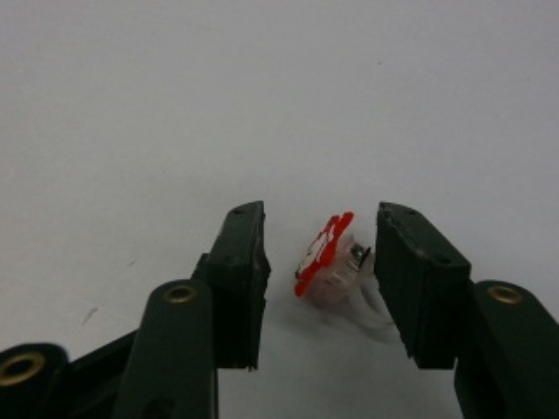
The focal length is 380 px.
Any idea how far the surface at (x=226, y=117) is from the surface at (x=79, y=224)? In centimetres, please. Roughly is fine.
Approximately 7 cm.
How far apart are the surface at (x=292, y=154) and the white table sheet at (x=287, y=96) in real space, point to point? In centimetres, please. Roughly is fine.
Approximately 3 cm.
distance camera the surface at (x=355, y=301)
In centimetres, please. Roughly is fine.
Approximately 11 cm.
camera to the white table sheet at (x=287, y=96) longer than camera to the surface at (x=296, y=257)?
Yep.
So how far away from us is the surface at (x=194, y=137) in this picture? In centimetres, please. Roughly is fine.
Approximately 16 cm.
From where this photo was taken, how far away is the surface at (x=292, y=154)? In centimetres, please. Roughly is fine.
Approximately 15 cm.
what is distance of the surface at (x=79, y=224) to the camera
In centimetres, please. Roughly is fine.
Approximately 14 cm.
